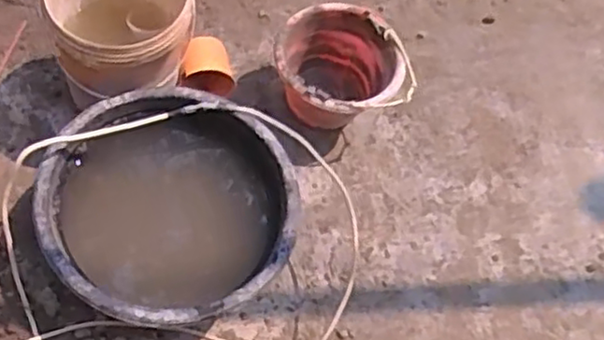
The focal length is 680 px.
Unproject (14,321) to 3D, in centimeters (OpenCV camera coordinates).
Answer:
(-59.4, 31.5, 130.9)

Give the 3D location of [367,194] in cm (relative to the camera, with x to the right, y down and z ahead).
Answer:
(14.3, 6.0, 163.2)

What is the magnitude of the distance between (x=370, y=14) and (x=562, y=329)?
2.611 feet

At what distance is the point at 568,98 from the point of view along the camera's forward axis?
1853mm

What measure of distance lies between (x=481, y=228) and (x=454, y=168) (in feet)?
0.51

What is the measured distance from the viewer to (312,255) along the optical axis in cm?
152.7

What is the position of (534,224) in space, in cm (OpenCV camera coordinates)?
(51.1, 12.9, 167.2)

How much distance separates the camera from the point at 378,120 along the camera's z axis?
1729mm

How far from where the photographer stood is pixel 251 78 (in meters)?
1.73

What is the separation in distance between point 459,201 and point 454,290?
0.22 m

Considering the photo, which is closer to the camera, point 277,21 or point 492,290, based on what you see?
point 492,290

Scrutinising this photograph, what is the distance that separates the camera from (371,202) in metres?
1.62

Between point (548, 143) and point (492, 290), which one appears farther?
point (548, 143)

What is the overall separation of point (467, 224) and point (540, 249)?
6.57 inches

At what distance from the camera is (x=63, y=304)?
1347 mm

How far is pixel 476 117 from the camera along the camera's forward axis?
178.9cm

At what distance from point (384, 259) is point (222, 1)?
31.20 inches

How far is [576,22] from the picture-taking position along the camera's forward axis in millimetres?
1962

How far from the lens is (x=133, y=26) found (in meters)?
1.53

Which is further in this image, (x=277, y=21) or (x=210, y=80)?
(x=277, y=21)

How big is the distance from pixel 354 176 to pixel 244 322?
44.2 centimetres
